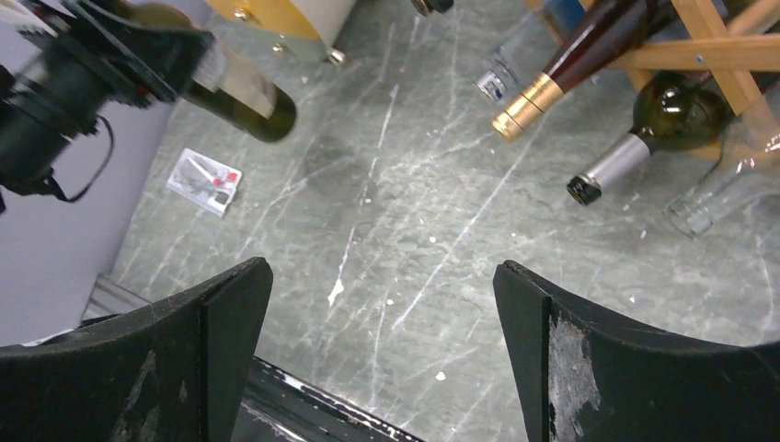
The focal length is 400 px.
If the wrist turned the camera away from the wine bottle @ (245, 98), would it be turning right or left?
right
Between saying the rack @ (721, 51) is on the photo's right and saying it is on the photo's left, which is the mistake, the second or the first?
the second
